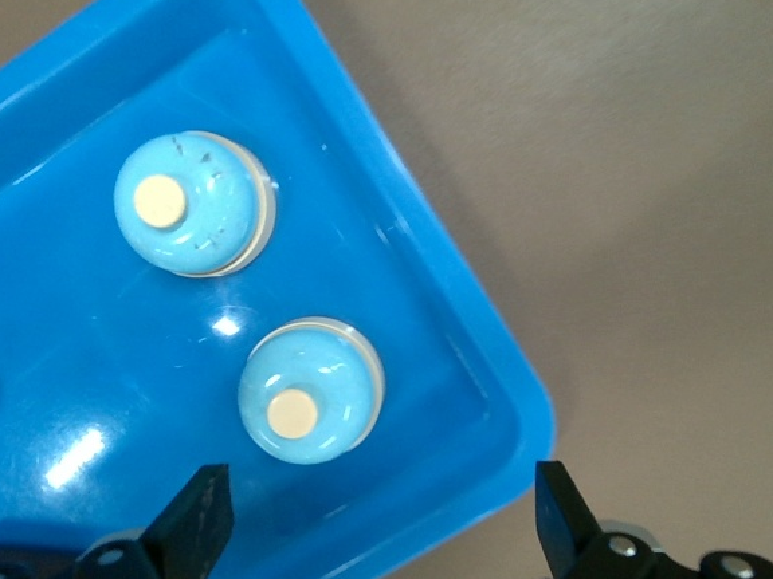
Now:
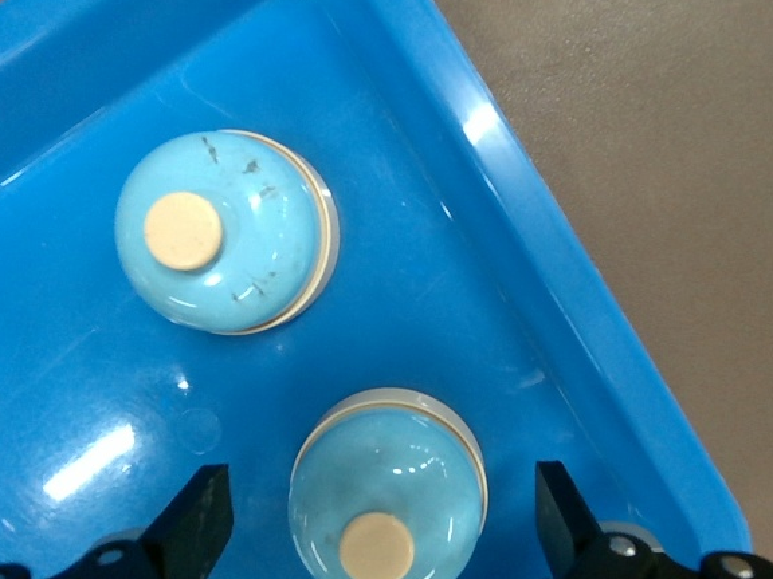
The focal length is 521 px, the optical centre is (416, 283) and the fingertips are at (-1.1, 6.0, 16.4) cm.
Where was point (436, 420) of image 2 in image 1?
[344, 336]
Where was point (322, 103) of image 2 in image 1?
[263, 111]
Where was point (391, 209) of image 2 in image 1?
[312, 187]
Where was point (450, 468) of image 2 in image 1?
[349, 366]
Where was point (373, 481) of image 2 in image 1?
[293, 372]
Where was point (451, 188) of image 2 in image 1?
[352, 173]
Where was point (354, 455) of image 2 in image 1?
[282, 355]
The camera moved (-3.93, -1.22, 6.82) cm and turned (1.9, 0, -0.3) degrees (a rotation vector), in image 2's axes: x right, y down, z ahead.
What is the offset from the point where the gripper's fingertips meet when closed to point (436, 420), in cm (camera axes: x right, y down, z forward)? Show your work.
In image 1: (344, 336)
Lens distortion: small
With the camera's turn undone = (344, 336) rotated by (-1.9, 0, 0.3) degrees = (343, 353)
Parallax in x = 343 - 436 = -93 px
Pixels from centre = 343 - 416 = -73 px
Depth = (focal length * move right - pixels from centre * move ahead) / parallax = (521 * (-3.93) - (-73) * 6.82) / (-93) = (-2047.53 - (-497.86)) / (-93) = -1549.67 / (-93) = 16.7 cm
Right of the camera = (x - centre x) * depth / focal length = (436 - 416) * 16.7 / 521 = 0.6 cm
Down from the camera = (y - centre y) * depth / focal length = (420 - 283) * 16.7 / 521 = 4.4 cm
Offset = (right, down, depth) - fingertips = (0.6, 4.4, 16.7) - (-1.1, 6.0, 16.4) = (1.7, -1.6, 0.3) cm
Is that point where the fingertips would close? maybe
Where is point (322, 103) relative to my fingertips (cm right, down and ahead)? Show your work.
In image 1: (263, 111)
Lens distortion: small
With the camera's turn undone = (263, 111) rotated by (-1.9, 0, 0.3) degrees = (265, 129)
Parallax in x = 265 - 322 = -57 px
Pixels from centre = 265 - 416 = -151 px
Depth = (focal length * move right - pixels from centre * move ahead) / parallax = (521 * (-3.93) - (-151) * 6.82) / (-57) = (-2047.53 - (-1029.82)) / (-57) = -1017.71 / (-57) = 17.9 cm
Right of the camera = (x - centre x) * depth / focal length = (322 - 416) * 17.9 / 521 = -3.2 cm
Down from the camera = (y - centre y) * depth / focal length = (103 - 283) * 17.9 / 521 = -6.2 cm
Offset = (right, down, depth) - fingertips = (-3.2, -6.2, 17.9) - (-1.1, 6.0, 16.4) = (-2.1, -12.2, 1.5) cm
Is that point where the fingertips would close? no
